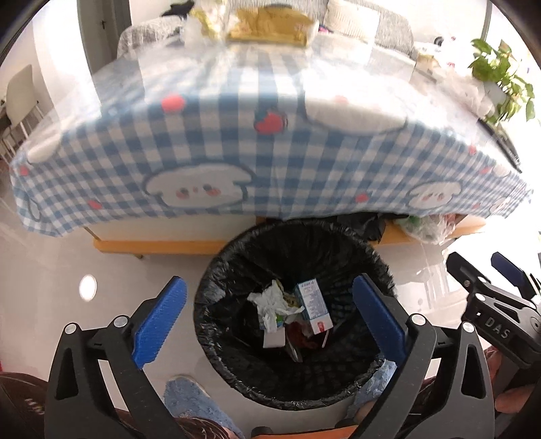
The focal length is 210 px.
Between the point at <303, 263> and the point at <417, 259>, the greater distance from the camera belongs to the point at <417, 259>.
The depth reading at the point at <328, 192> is nine inches.
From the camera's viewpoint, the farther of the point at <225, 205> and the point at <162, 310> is the point at <225, 205>.
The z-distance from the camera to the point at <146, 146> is six inches.
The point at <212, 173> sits eight inches from the camera.
